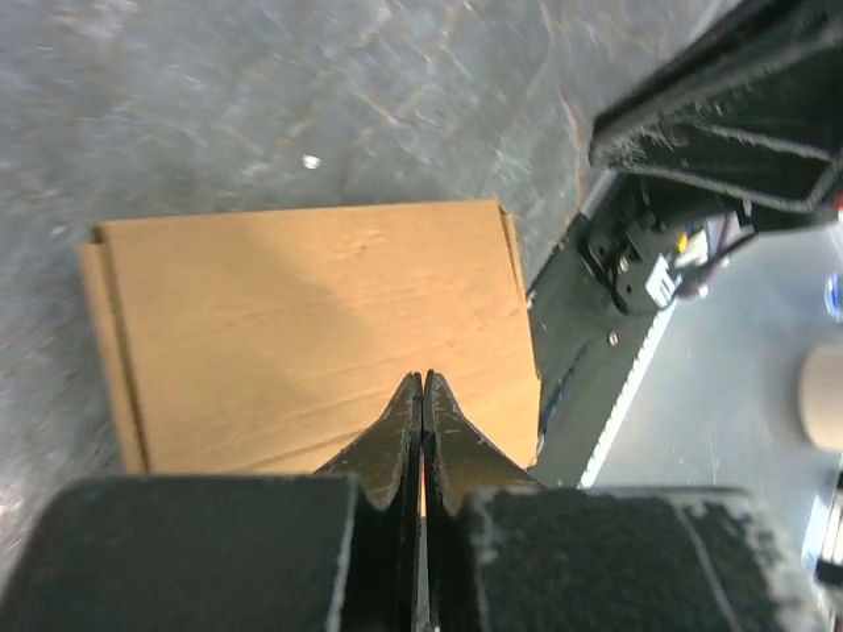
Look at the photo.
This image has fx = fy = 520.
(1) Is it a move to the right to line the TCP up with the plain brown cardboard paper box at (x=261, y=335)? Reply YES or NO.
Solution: NO.
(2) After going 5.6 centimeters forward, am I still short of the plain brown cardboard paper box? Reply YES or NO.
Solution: NO.
